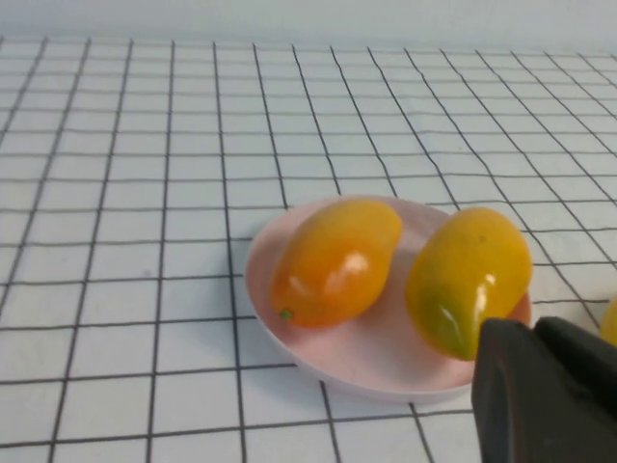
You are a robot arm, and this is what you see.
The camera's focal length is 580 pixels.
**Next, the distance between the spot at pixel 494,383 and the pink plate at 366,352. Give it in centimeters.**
~26.9 centimeters

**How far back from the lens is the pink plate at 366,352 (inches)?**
The pink plate at 366,352 sits about 14.0 inches away.

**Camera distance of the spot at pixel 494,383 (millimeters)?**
It's 91 millimeters away.

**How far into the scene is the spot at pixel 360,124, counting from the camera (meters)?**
The camera is 0.571 meters from the spot at pixel 360,124.

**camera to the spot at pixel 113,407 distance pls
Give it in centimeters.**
32.2 centimeters from the camera.

